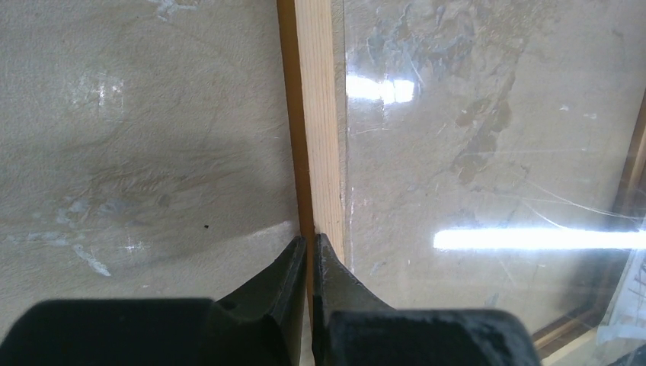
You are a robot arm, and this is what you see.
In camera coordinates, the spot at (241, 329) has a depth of 4.2 cm.
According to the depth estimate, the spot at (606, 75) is 24.2 cm from the camera.
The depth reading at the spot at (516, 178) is 23.3 cm.
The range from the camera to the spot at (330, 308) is 7.1 cm.
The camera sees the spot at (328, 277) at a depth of 9.2 cm.
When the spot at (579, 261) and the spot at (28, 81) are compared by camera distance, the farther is the spot at (579, 261).
